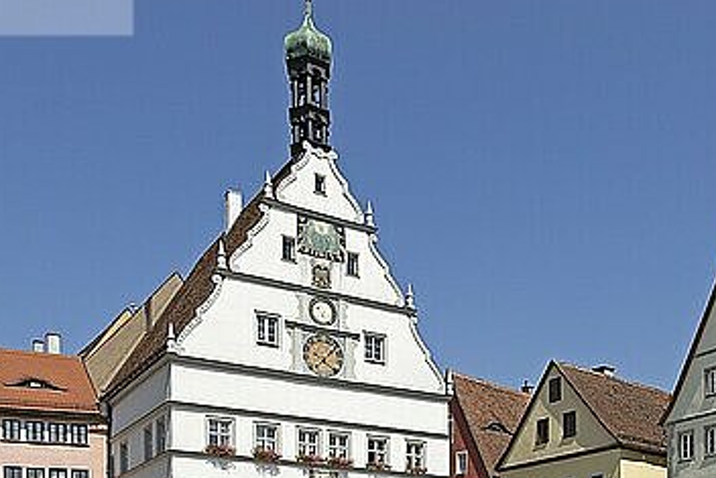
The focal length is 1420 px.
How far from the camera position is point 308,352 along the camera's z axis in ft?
163

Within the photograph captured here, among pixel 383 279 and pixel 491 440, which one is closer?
pixel 383 279

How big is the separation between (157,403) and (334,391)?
634 centimetres

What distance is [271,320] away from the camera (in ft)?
162

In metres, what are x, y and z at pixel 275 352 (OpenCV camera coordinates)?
(-2.85, 3.95, 49.09)

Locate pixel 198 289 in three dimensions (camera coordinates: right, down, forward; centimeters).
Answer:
(-572, 183, 5118)

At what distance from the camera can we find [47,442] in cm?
5386

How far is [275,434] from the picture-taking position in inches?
1910

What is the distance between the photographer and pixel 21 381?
55.3 m

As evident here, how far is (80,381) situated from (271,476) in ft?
41.9

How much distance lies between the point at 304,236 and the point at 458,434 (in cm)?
1821

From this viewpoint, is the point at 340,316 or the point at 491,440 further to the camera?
the point at 491,440

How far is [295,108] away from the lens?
54320mm

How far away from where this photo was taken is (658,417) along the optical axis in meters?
58.3

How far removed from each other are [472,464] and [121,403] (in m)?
17.9

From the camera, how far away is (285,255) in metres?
50.1

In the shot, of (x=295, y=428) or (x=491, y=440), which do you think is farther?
(x=491, y=440)

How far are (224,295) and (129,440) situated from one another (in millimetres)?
7145

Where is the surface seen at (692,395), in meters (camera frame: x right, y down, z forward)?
(11.94, 5.59, 49.83)

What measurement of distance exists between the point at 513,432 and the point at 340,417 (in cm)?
1709

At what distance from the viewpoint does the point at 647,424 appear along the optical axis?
185 ft
